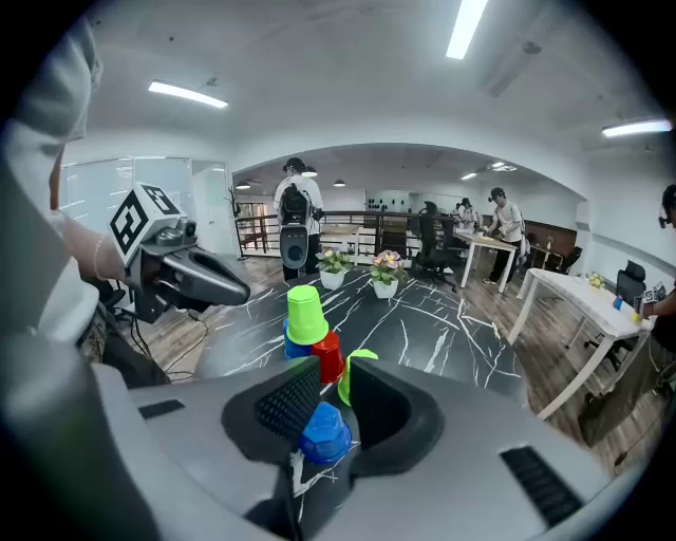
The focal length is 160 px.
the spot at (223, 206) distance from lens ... 294.6 cm.
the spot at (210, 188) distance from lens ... 276.5 cm.
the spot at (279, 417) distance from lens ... 6.5 cm.
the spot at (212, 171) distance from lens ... 262.1 cm.
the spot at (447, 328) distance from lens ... 36.4 cm.
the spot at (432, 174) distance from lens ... 363.9 cm.
